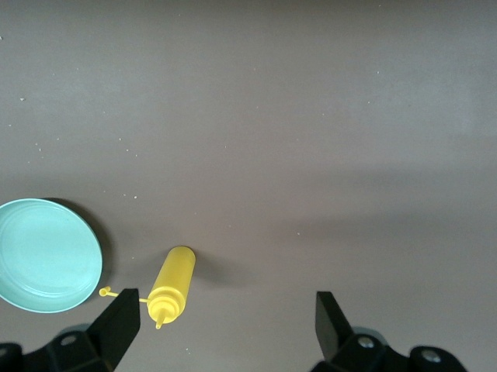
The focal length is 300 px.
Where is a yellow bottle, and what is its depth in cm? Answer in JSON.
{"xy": [166, 300], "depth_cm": 36.5}
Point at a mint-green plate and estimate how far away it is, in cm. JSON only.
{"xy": [50, 253], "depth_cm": 50.1}
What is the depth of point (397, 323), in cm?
54.0
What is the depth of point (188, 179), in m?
0.48
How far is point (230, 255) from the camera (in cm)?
51.0
